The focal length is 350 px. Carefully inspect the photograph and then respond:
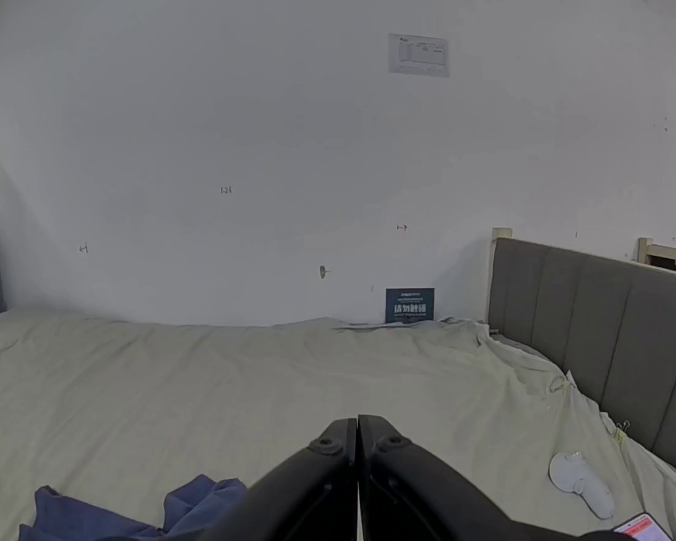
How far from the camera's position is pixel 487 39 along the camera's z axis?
41.49 inches

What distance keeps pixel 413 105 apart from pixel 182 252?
0.966 m

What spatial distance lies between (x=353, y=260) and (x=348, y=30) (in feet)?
2.741

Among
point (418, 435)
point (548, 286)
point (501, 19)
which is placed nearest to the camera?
point (418, 435)

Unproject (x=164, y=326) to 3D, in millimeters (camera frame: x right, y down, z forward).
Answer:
(-599, 190, 1104)

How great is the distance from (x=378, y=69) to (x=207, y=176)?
703 mm

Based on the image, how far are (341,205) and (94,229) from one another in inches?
38.45

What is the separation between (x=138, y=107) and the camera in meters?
1.090

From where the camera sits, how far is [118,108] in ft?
3.565

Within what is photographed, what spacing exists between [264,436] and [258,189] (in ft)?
2.739

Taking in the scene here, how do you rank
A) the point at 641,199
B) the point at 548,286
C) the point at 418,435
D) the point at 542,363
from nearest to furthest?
the point at 418,435
the point at 542,363
the point at 548,286
the point at 641,199

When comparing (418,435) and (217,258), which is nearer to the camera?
(418,435)

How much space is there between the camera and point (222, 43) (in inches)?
41.64

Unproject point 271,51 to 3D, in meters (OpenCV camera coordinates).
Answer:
(-0.248, -0.773, 1.068)

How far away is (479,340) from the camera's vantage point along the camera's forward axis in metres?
0.906

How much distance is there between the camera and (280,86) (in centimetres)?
109.2

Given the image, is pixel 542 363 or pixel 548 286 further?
pixel 548 286

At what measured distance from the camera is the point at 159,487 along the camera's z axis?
402mm

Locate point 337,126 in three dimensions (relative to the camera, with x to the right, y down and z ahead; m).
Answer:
(-0.008, -0.487, 1.119)

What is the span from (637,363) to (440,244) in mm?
816

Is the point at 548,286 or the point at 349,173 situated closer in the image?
the point at 548,286

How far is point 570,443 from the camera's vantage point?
0.440 m

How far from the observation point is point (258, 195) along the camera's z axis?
1155mm
